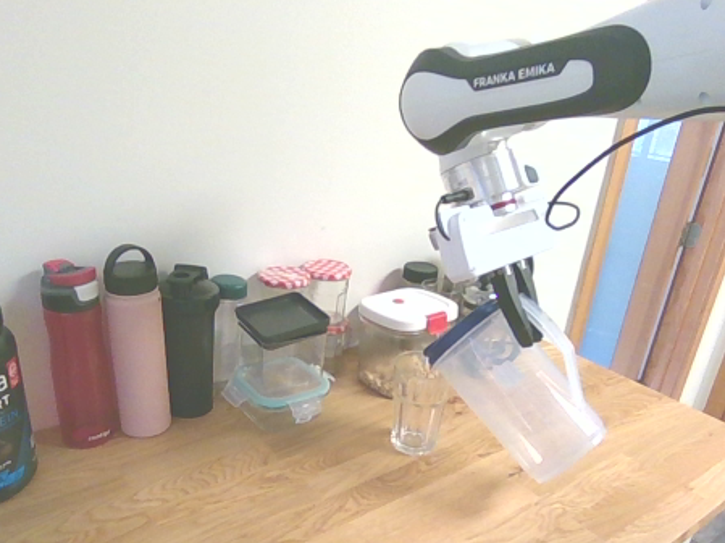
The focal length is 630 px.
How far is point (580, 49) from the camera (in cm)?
47.4
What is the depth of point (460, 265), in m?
0.679
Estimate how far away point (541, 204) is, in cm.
78.0
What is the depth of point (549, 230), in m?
0.788
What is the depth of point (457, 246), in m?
0.677
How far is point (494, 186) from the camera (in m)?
0.703
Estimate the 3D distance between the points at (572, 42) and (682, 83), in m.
0.085
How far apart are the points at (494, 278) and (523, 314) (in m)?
0.054
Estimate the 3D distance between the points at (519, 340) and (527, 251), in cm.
10.6
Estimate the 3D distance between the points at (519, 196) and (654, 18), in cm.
30.5
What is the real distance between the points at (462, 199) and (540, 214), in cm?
13.3
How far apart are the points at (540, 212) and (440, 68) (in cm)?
27.3
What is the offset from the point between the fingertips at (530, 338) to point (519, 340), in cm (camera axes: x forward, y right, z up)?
-0.1, -1.4, -0.2
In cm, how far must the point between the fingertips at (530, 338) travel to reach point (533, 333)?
1.5
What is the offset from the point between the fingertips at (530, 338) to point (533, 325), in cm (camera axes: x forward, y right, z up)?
-0.4, 0.3, 1.5
